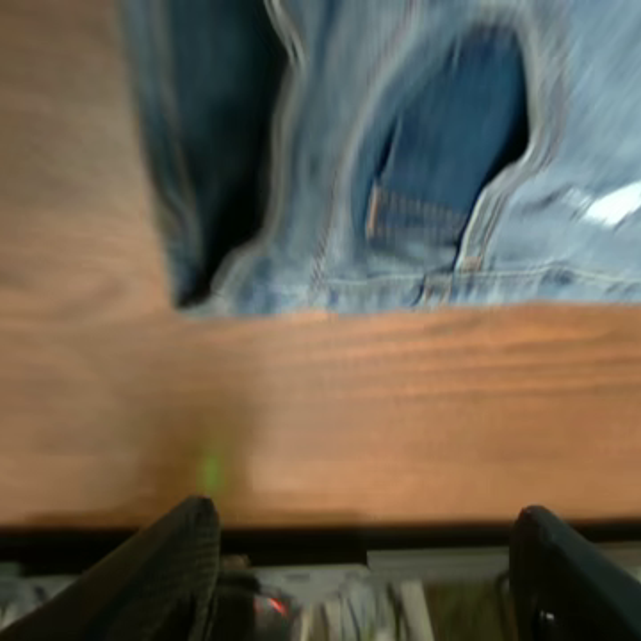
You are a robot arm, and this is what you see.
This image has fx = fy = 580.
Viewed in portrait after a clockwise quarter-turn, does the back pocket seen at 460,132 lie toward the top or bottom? bottom
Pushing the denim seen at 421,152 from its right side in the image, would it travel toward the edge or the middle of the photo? the middle
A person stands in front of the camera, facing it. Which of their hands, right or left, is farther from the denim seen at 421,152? right
